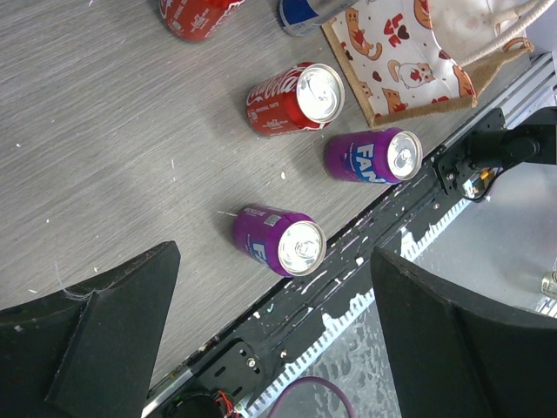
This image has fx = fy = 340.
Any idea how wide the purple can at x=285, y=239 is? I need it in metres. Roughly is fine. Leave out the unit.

0.06

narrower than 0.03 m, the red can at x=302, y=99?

No

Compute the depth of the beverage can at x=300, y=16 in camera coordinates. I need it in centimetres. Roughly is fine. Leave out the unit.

38

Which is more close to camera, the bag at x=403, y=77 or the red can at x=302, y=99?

red can

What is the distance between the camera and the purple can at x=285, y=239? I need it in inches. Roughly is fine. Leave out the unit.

13

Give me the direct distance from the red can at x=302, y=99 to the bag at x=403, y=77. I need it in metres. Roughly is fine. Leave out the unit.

0.16

